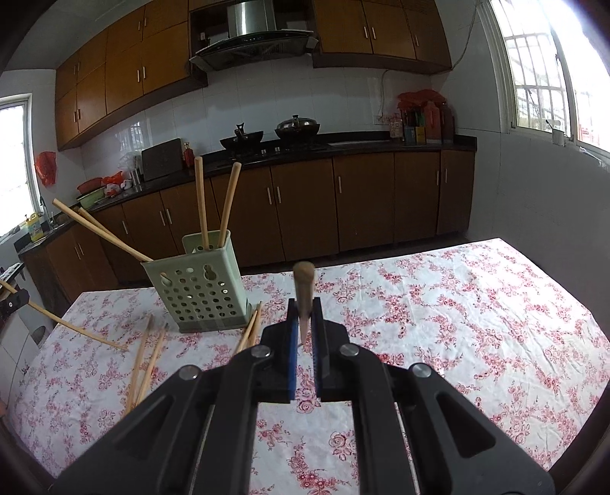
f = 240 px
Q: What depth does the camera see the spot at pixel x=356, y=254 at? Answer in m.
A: 1.679 m.
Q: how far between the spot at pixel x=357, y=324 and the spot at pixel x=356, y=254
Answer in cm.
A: 138.7 cm.
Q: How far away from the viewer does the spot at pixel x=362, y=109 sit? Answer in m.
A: 1.685 m.
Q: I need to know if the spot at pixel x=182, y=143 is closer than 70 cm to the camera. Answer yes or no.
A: No.
